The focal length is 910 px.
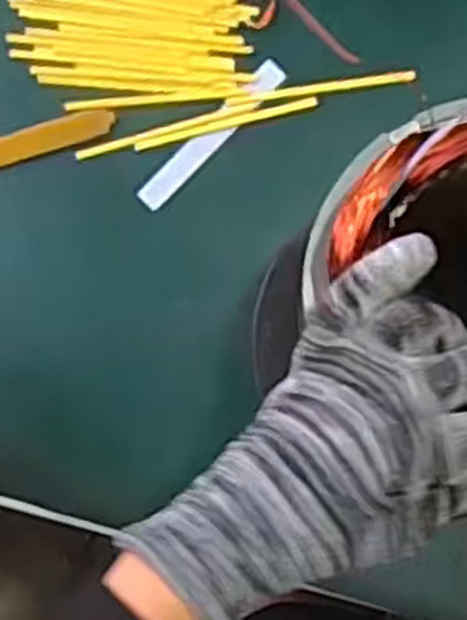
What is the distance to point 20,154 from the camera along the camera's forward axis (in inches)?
22.25

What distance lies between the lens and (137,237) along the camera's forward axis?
55.7 cm

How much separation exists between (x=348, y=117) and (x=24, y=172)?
0.194 meters

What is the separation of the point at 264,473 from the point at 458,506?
0.262 feet

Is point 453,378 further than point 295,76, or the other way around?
point 295,76

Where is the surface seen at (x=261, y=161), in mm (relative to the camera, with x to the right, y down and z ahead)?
(16, -85, 558)

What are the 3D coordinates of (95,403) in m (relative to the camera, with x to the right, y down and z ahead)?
(-0.084, 0.057, 0.548)

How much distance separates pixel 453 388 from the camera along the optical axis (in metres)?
0.328

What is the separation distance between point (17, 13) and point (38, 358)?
20.7 centimetres

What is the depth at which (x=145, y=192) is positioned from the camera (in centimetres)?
56.0

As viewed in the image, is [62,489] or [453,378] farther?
[62,489]

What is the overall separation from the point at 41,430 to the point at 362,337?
0.909ft

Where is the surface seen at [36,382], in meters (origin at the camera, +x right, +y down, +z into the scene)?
(-0.120, 0.045, 0.553)

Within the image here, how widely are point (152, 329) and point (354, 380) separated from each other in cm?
23.7

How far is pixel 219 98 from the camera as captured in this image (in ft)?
1.862

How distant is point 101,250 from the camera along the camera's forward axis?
21.93 inches

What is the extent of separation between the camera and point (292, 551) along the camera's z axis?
1.064 feet

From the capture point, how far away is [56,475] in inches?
21.69

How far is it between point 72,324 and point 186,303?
7.1 cm

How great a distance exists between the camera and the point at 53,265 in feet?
1.822
